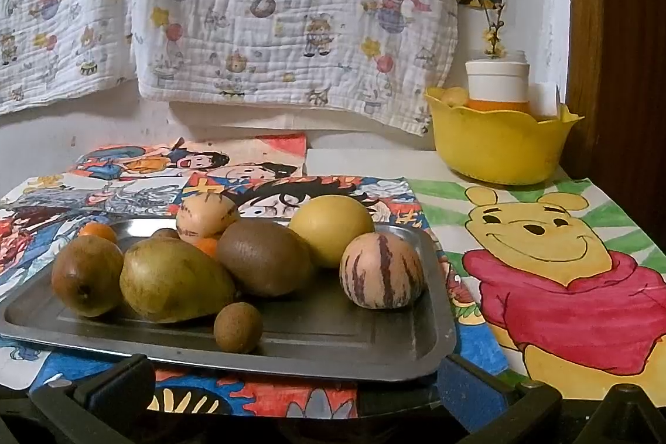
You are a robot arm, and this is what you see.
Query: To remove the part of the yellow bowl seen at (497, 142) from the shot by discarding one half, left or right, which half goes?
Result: Right.
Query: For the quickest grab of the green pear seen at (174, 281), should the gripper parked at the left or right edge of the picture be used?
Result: Left.
